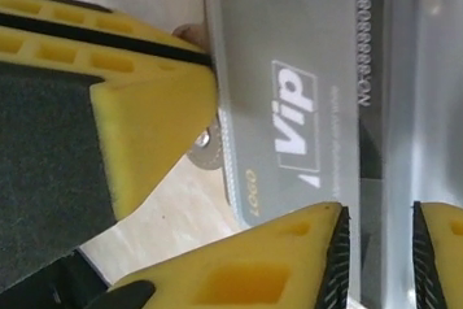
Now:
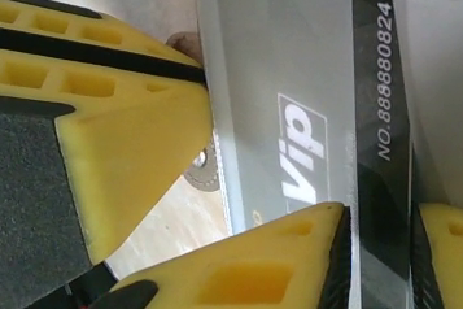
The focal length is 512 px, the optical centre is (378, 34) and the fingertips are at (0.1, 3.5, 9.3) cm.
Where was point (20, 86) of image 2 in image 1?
[56, 61]
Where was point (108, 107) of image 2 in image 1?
[132, 79]
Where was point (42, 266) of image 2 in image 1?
[74, 221]
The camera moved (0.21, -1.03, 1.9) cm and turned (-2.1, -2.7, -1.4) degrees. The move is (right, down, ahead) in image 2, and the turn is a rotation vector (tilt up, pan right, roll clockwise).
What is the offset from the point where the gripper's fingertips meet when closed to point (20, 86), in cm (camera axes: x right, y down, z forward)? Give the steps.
Same point in image 1: (56, 61)
Lens distortion: small
Without the rotation = (56, 61) rotated by (2.1, 2.7, 1.4) degrees = (89, 34)
Parallax in x = 89 - 20 = 69 px
Pixels from centre = 89 - 378 = -289 px
Depth = (focal length * move right - pixels from centre * move ahead) / parallax = (512 * 0.21 - (-289) * 1.9) / 69 = (107.52 - (-549.1)) / 69 = 656.62 / 69 = 9.5 cm
Right of the camera = (x - centre x) * depth / focal length = (20 - 378) * 9.5 / 512 = -6.6 cm
Down from the camera = (y - centre y) * depth / focal length = (86 - 34) * 9.5 / 512 = 1.0 cm
Offset = (right, down, depth) - fingertips = (-6.6, 1.0, 9.5) - (0.1, 3.5, 9.3) = (-6.7, -2.5, 0.2) cm
Between the fingers? no
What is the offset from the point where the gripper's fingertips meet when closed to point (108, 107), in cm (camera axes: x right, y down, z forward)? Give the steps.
Same point in image 1: (132, 79)
Lens distortion: small
Without the rotation = (132, 79) rotated by (2.1, 2.7, 1.4) degrees = (161, 54)
Parallax in x = 161 - 108 = 53 px
Pixels from centre = 161 - 378 = -217 px
Depth = (focal length * move right - pixels from centre * move ahead) / parallax = (512 * 0.21 - (-217) * 1.9) / 53 = (107.52 - (-412.3)) / 53 = 519.82 / 53 = 9.8 cm
Right of the camera = (x - centre x) * depth / focal length = (108 - 378) * 9.8 / 512 = -5.2 cm
Down from the camera = (y - centre y) * depth / focal length = (107 - 34) * 9.8 / 512 = 1.4 cm
Offset = (right, down, depth) - fingertips = (-5.2, 1.4, 9.8) - (0.1, 3.5, 9.3) = (-5.3, -2.1, 0.5) cm
Between the fingers? no
